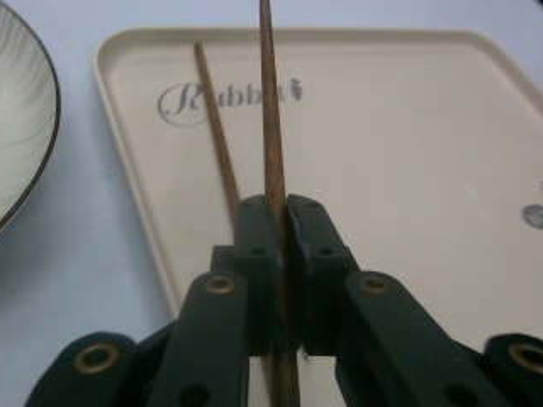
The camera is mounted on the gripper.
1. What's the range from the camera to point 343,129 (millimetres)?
~244 mm
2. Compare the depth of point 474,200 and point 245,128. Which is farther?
point 474,200
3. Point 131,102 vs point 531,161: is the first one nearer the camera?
yes
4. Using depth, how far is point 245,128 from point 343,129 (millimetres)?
~69 mm
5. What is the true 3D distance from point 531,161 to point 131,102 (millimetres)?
~305 mm
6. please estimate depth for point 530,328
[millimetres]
~219 mm
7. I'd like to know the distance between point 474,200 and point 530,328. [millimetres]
~82 mm
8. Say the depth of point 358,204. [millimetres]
~217 mm
